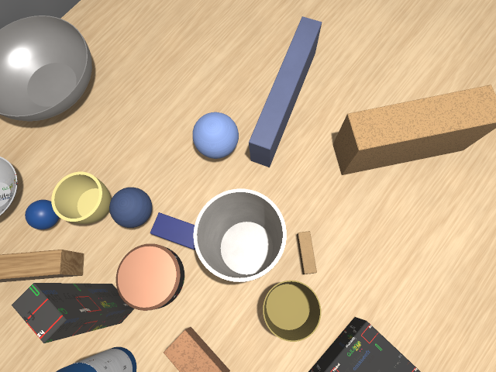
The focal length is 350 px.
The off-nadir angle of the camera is 16°.
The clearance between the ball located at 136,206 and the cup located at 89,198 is 0.5 centimeters.
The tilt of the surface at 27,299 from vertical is 90°.
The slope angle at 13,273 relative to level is 1°.
